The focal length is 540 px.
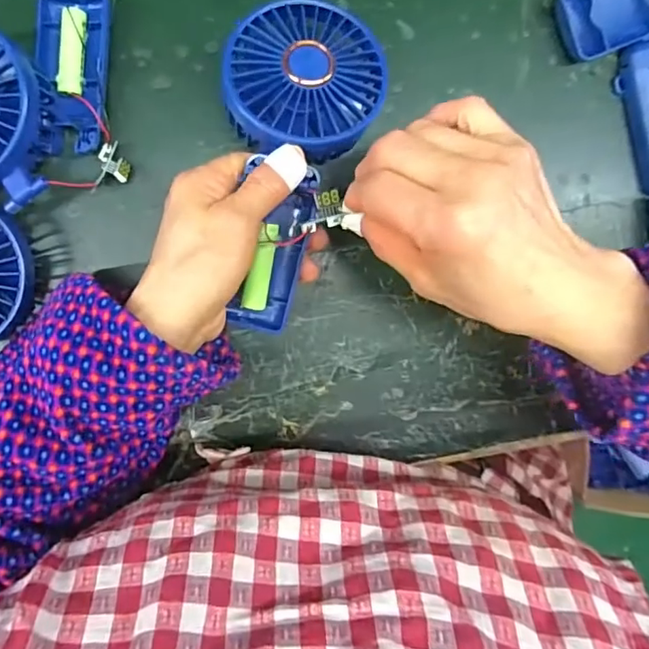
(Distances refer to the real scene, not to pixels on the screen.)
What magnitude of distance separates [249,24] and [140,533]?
0.842 ft

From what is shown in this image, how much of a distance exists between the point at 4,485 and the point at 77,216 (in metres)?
0.162

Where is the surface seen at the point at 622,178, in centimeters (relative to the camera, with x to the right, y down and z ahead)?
(18.2, -9.4, 36.3)

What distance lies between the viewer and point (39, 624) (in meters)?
0.185

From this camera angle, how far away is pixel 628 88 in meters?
0.351

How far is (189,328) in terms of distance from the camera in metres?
0.255

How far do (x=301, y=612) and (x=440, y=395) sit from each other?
185 millimetres

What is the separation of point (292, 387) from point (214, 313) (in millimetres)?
102

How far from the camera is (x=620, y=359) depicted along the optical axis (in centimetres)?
25.3

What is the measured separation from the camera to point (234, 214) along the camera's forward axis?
0.250m

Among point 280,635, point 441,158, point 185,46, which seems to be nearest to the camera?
point 280,635

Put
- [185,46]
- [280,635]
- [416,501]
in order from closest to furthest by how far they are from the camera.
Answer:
[280,635]
[416,501]
[185,46]

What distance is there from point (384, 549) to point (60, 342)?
16.9 centimetres

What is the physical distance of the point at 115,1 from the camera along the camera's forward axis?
0.984 ft

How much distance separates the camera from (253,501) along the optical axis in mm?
242

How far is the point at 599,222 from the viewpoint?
36.2 centimetres

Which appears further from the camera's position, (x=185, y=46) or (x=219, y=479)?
(x=185, y=46)

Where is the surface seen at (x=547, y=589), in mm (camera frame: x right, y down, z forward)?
(83, 102, 235)

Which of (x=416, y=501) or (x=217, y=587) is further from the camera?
(x=416, y=501)

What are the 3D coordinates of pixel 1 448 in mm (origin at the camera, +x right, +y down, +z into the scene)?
(-153, 58, 238)

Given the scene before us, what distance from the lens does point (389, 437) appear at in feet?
1.183
